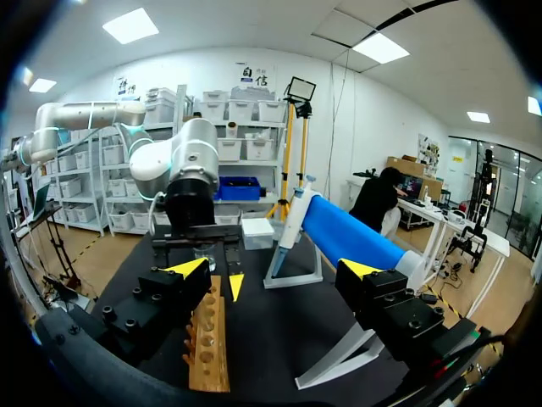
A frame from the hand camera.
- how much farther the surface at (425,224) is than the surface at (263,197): 0.590 m
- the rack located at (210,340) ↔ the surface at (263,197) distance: 1.843 m
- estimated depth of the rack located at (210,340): 0.193 m
